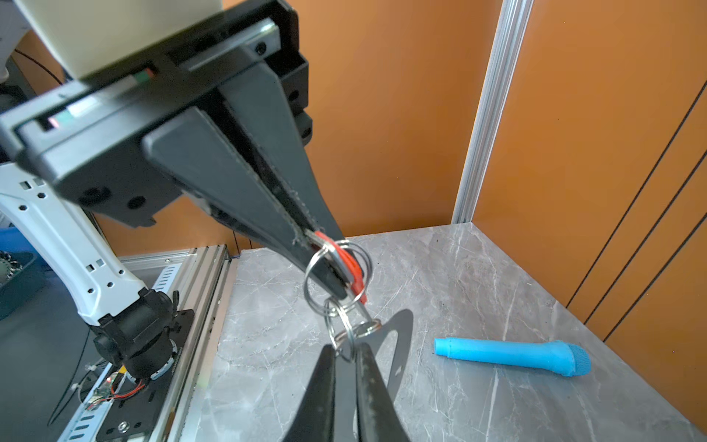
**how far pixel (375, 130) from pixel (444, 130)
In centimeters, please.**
19.1 centimeters

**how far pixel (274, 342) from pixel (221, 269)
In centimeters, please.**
28.0 centimeters

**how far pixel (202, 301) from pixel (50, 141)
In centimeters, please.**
56.3 centimeters

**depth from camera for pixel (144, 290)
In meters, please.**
0.361 meters

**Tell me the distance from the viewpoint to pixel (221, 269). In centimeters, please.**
64.3 centimeters

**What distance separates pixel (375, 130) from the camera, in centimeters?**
62.8 centimeters

